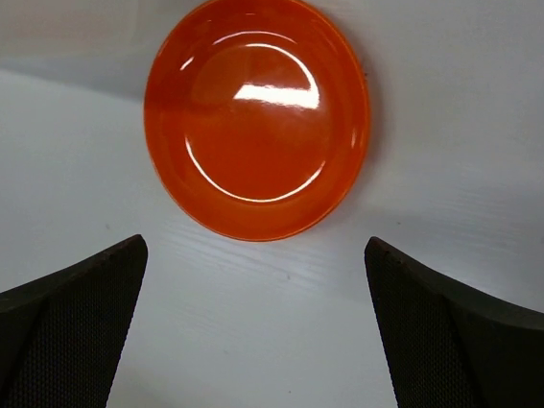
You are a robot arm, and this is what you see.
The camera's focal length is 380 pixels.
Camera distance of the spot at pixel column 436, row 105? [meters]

0.205 m.

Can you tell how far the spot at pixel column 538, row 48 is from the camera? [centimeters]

Roughly 18.3 cm from the viewpoint.

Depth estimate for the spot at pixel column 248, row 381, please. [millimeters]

It's about 292 mm away.

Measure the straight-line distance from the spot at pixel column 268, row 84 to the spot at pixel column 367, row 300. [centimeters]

Close to 15.0 cm.

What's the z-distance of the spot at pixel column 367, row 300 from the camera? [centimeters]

Somewhere near 24.3 cm.

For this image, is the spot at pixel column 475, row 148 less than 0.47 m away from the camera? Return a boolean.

True

